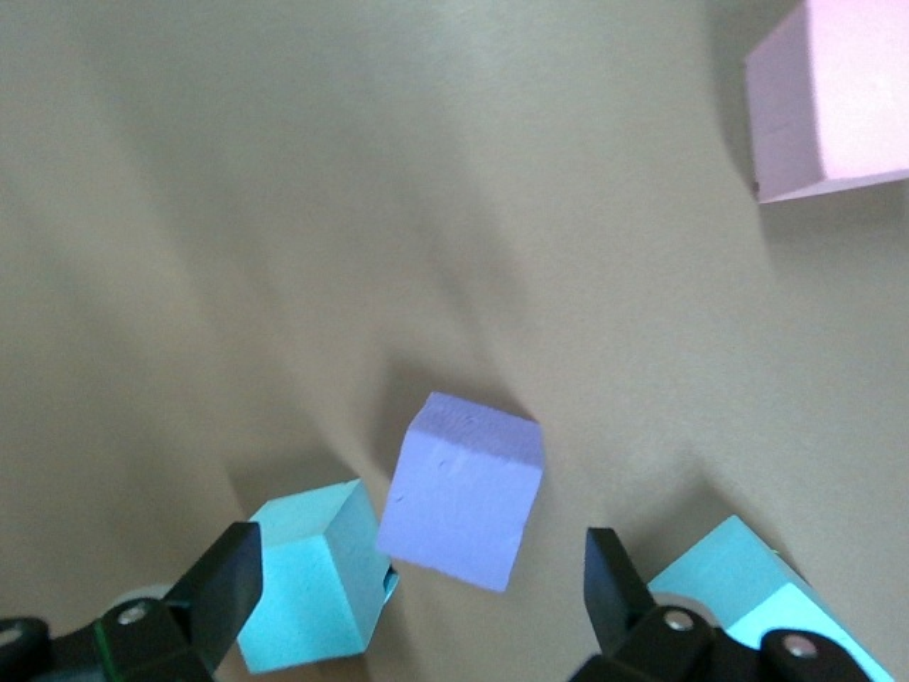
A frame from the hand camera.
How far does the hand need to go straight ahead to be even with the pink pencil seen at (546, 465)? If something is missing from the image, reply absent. absent
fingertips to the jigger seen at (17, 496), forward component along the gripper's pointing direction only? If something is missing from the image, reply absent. absent
Find a purple block and give the pixel. If something is missing from the image, reply absent. (462, 490)
